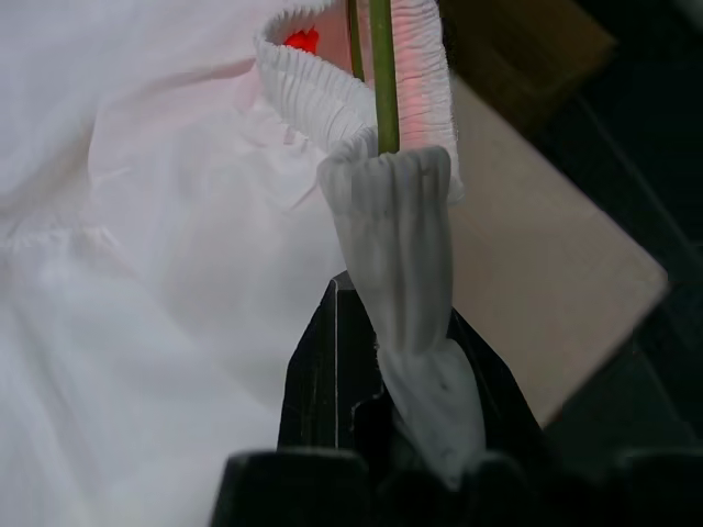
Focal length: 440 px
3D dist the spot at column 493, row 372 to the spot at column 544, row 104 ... 0.977 meters.
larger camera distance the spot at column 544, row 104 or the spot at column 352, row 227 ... The spot at column 544, row 104.
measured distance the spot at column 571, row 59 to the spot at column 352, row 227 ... 1.032 meters.
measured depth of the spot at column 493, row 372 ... 0.066 meters.
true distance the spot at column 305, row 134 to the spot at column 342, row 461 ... 0.085 meters.
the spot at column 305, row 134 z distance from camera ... 0.112 meters.
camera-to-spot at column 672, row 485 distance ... 0.048 meters.
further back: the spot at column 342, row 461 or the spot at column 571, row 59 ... The spot at column 571, row 59.
